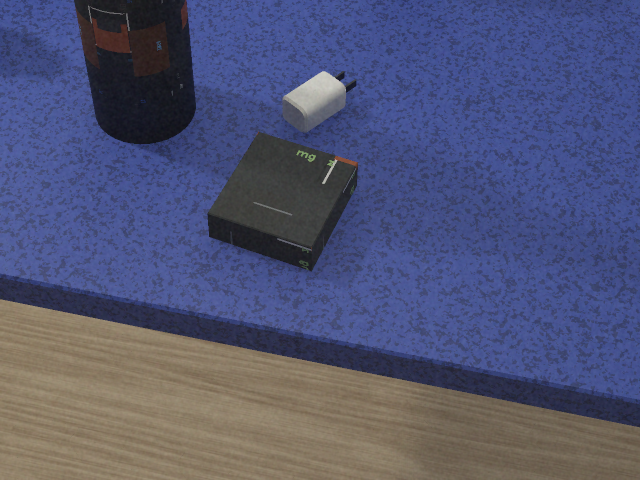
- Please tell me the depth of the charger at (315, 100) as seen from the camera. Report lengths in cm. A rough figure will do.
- It's roughly 85 centimetres from the lens.
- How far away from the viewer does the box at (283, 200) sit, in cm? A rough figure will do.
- 78 centimetres from the camera.
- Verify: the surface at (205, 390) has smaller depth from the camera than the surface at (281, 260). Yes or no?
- No
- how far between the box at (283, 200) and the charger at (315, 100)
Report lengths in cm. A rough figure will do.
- About 10 centimetres.
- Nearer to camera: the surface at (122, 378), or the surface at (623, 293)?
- It's the surface at (623, 293).
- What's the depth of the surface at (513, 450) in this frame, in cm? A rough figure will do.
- The depth is 155 centimetres.
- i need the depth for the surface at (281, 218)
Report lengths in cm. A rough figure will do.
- About 77 centimetres from the camera.
